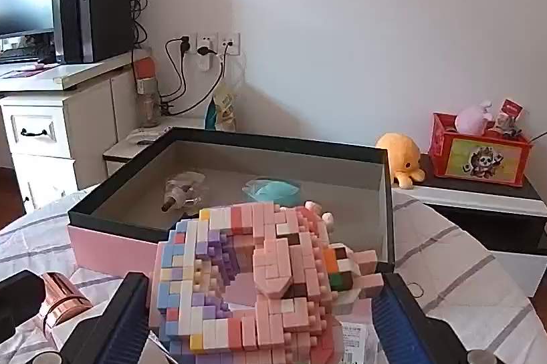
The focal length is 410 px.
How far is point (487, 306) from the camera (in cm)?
30.7
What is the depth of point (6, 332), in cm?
11.0
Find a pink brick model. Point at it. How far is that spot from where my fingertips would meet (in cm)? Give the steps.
Where the fingertips would meet: at (263, 290), depth ≈ 12.9 cm
Pink brick model: at (307, 278), depth ≈ 10.5 cm
Forward = object depth − fingertip depth = 10.5 − 12.9 = -2.4 cm
Right of the fingertips ≈ 1.1 cm
Down from the fingertips ≈ -1.0 cm
Straight-line distance = √(forward² + right² + down²) = √((-2.4)² + 1.1² + (-1.0)²) = 2.8 cm
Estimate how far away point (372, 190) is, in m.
0.50
